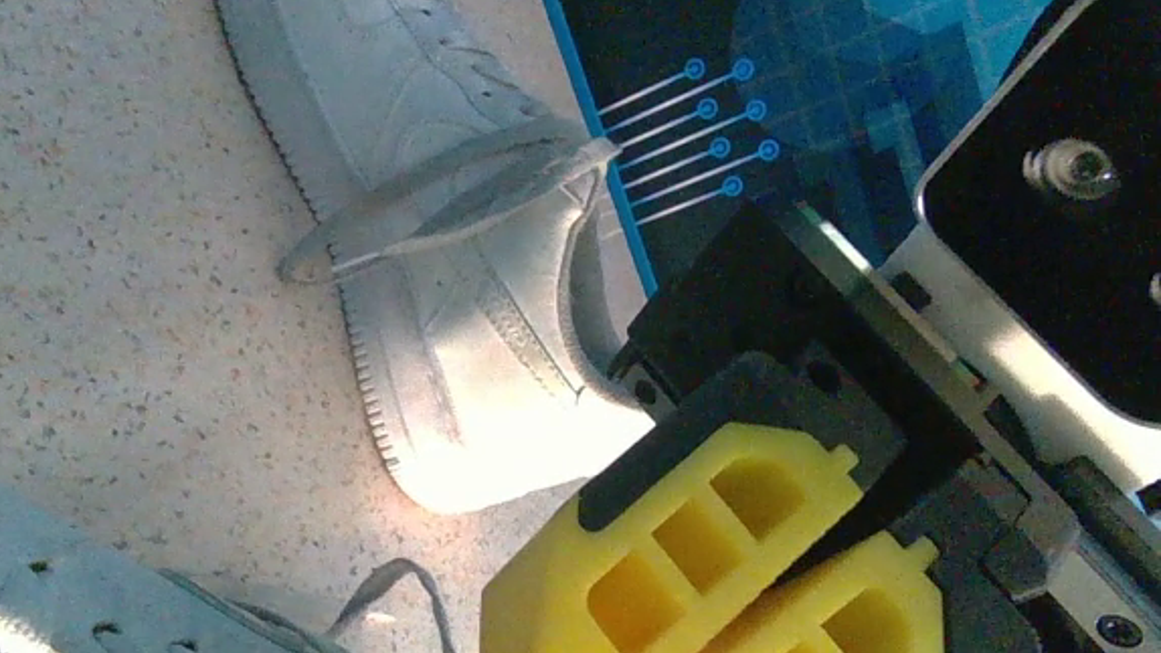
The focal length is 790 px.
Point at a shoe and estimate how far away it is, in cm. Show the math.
Position in the image: (454, 195)
Endpoints: (311, 232), (608, 161)
Apparent span = √((608 − 311)² + (232 − 161)²) = 305 px
Real span ≈ 11.4 cm
Depth = focal length × real span ÷ apparent span = 790 × 11.4 ÷ 305 = 29.5 cm
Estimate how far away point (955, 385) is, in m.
0.12
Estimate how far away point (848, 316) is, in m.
0.12
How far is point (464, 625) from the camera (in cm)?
34.2
